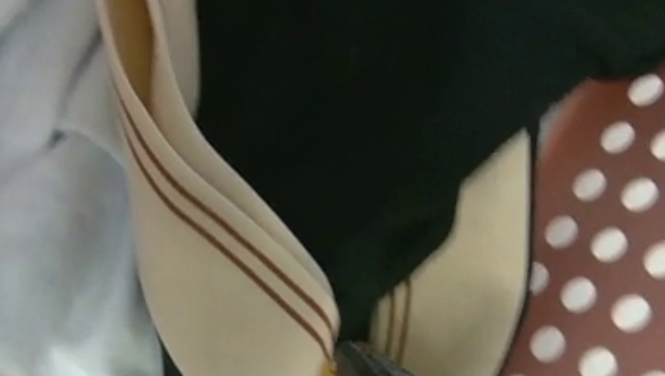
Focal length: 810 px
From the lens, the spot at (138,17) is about 15.1 centimeters away.
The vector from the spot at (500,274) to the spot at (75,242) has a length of 9.8 centimeters.
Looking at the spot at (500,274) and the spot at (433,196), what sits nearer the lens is the spot at (433,196).
